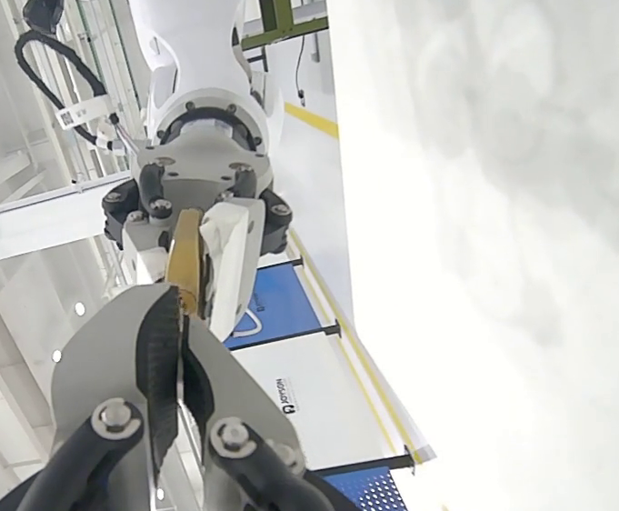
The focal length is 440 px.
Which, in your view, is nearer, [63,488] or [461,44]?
[63,488]

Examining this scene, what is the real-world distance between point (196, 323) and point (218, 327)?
0.153 ft

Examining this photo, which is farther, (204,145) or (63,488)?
(204,145)

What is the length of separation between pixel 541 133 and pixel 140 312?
0.925 feet

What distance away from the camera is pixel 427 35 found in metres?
0.414

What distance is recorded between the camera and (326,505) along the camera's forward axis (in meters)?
0.075

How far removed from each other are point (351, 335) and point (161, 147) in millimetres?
3380

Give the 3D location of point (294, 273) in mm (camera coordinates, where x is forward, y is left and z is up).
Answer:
(4743, 159, -184)

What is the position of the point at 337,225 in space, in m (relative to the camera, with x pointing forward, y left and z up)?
(3.351, -0.191, 0.206)

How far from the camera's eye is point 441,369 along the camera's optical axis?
0.494 m

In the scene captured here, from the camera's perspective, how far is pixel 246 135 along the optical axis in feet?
0.911

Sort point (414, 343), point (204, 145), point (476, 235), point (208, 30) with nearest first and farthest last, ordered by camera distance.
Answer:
point (204, 145) < point (208, 30) < point (476, 235) < point (414, 343)

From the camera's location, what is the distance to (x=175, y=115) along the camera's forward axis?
27.3 cm

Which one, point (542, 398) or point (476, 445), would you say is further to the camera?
point (476, 445)

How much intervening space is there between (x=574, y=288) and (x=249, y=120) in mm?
218

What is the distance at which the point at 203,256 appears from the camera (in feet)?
0.476

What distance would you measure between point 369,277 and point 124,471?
627 millimetres

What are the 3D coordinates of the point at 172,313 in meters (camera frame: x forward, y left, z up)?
(0.112, 0.036, -0.015)

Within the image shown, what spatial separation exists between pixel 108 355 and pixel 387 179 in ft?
1.619

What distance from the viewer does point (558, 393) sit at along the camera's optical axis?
1.062ft

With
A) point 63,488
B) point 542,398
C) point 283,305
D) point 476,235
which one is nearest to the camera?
point 63,488

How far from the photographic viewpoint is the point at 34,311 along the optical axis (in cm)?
440.8

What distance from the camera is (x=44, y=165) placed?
5068 millimetres
